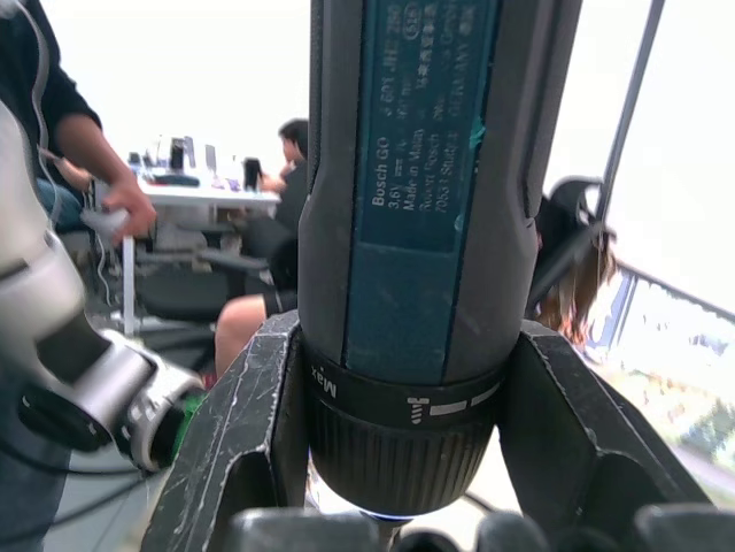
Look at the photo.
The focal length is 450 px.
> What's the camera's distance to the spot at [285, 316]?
8.2 centimetres
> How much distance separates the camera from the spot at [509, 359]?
7.8 centimetres
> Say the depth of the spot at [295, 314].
8.3 centimetres
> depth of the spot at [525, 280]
6.8 centimetres
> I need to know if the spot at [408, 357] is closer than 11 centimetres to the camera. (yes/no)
Yes
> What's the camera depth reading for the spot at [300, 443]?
7.4 centimetres
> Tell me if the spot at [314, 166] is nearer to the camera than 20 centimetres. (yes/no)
Yes
